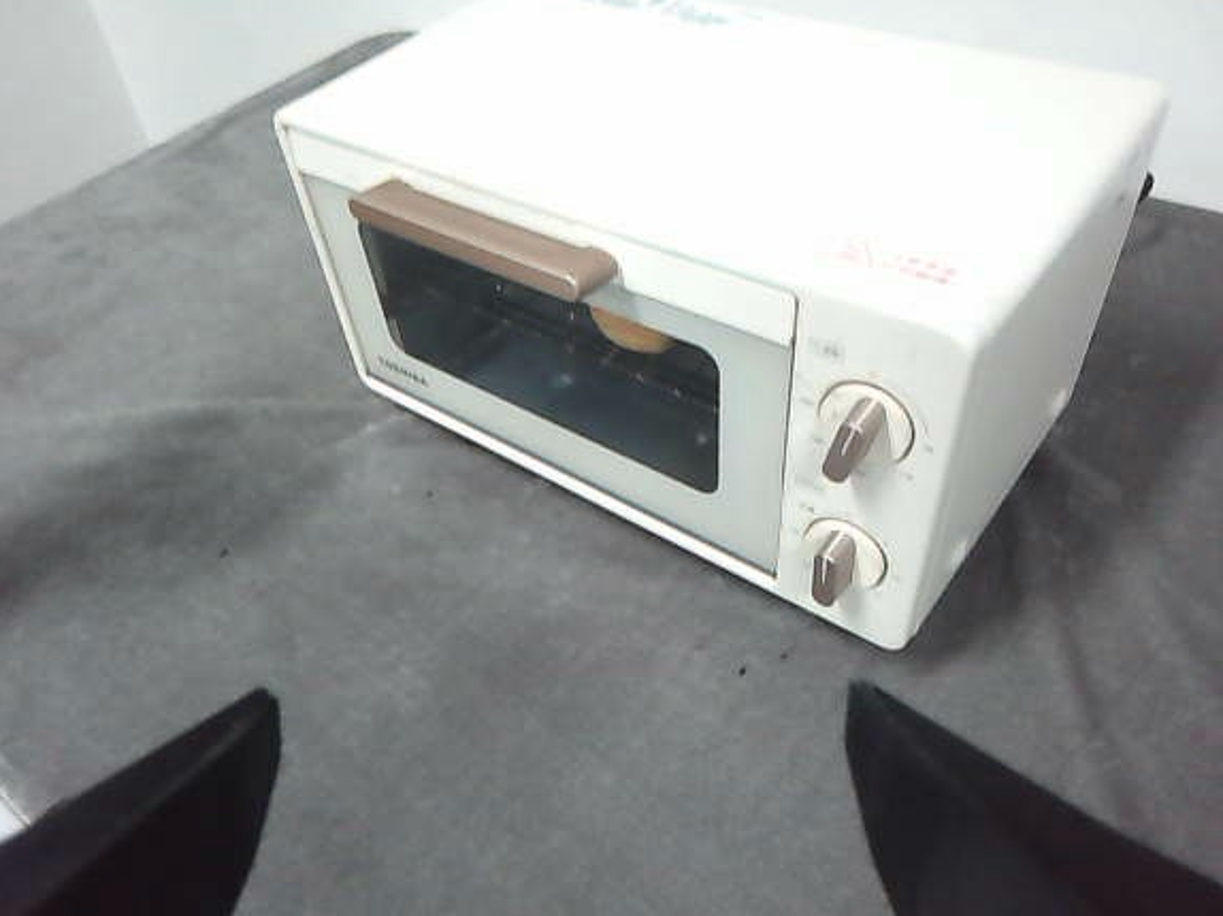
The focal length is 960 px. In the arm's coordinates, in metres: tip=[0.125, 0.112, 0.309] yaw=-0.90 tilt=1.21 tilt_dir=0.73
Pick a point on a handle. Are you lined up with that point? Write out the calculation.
Handle: at (514, 254)
Going straight down, the gripper lands: below the image
Offset right in the image ≈ -0.033 m
Offset up in the image ≈ 0.289 m
Image right, in the arm's axes = (cos(yaw), sin(yaw)) = (cos(-0.90), sin(-0.90)) = (0.622, -0.783)
Image up, in the arm's axes = (-sin(yaw), cos(yaw)) = (0.783, 0.622)
Move = offset right * image right + offset up * image up = -0.033 * (0.622, -0.783) + 0.289 * (0.783, 0.622) = (0.206, 0.206) m
Goal = tip + move = (0.125, 0.112) + (0.206, 0.206) = (0.331, 0.318) m
Length of the move = sqrt(0.206^2 + 0.206^2) = 0.291 m
Lined up (within 0.02 m)? 0.291 >= 0.02, so no
